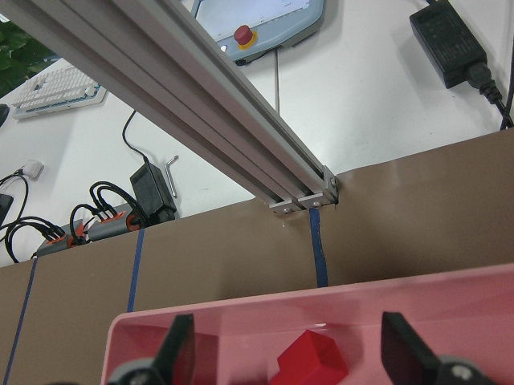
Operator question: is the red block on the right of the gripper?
yes
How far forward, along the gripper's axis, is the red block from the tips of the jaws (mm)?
around 113 mm
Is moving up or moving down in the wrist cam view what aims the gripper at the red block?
down
